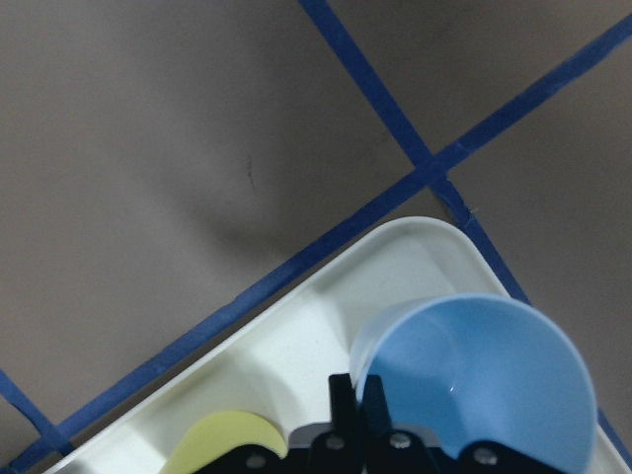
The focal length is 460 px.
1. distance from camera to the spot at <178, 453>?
The camera is 0.208 meters from the spot at <178, 453>.
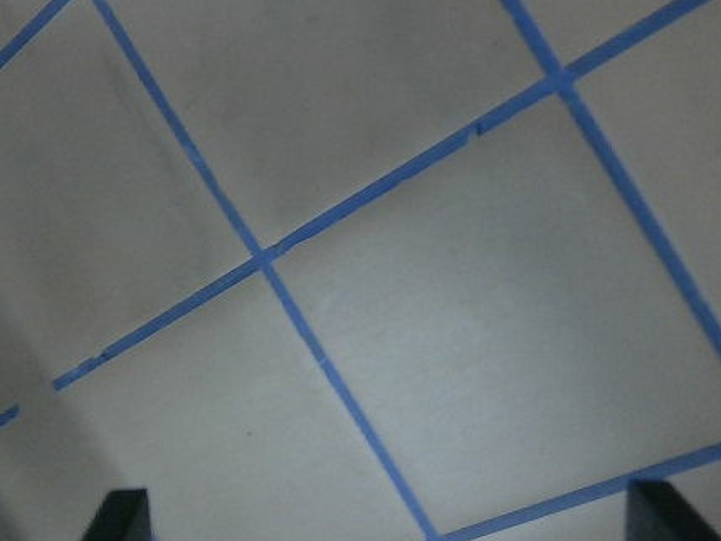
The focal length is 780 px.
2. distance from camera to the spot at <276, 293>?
The camera is 0.560 meters from the spot at <276, 293>.
